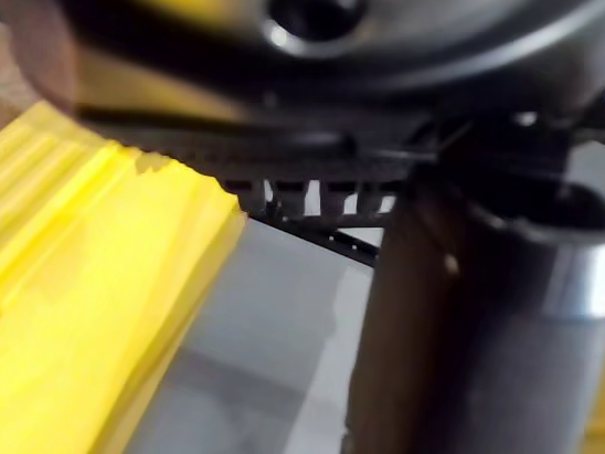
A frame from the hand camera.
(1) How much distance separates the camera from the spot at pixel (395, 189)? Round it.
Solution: It's 3 inches away.
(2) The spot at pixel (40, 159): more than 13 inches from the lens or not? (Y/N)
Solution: N.
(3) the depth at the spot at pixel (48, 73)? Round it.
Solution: 2 inches from the camera.
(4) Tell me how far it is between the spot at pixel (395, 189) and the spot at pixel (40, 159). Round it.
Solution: They're about 6 inches apart.
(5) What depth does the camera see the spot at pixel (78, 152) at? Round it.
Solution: It's 6 inches away.
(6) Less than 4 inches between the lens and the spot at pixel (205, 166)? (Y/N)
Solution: Y.
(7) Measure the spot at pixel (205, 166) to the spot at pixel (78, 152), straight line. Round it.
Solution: I'd say 5 inches.
